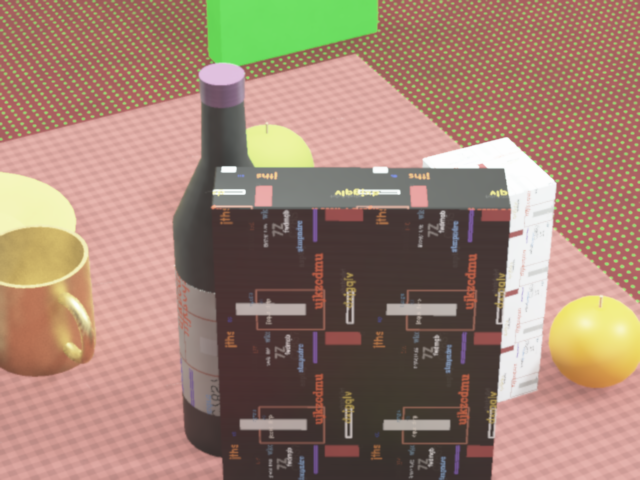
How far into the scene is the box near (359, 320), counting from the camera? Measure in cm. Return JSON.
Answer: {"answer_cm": 113}
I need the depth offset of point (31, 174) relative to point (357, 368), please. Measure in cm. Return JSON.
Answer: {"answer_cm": 45}
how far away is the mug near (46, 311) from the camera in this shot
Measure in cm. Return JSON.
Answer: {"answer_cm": 132}
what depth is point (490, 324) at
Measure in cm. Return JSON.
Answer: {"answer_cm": 113}
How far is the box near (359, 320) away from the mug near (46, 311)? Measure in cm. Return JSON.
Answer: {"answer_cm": 30}
